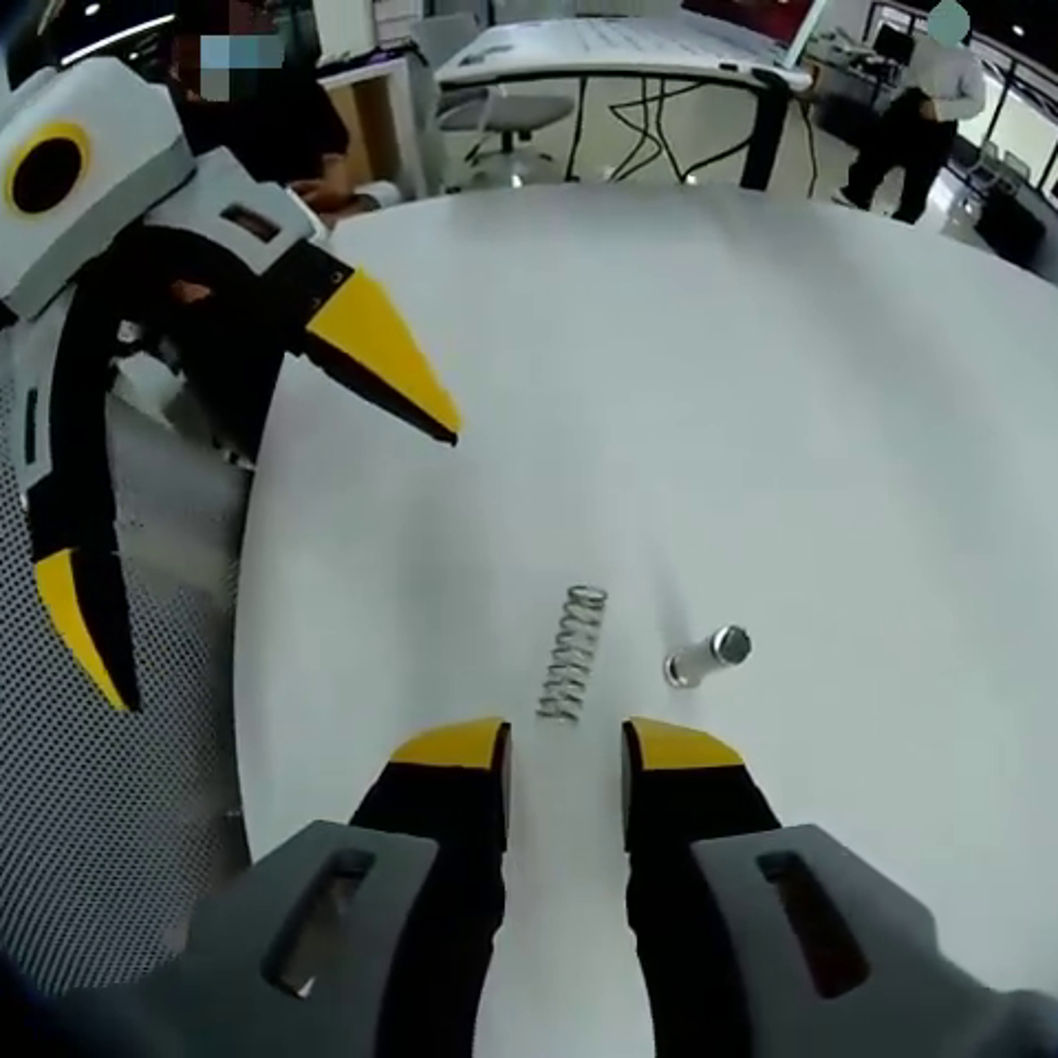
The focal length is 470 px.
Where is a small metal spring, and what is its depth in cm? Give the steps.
Pixel: (583, 616)
Edges: (557, 717), (588, 586)
Apparent size = √((588 − 557)² + (717 − 586)²) = 135 px
True size ≈ 5.3 cm
Distance from the camera = focal length × true size / apparent size = 470 × 5.3 / 135 = 18.5 cm
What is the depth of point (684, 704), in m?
0.164
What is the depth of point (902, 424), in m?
0.222
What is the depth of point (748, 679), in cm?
16.6
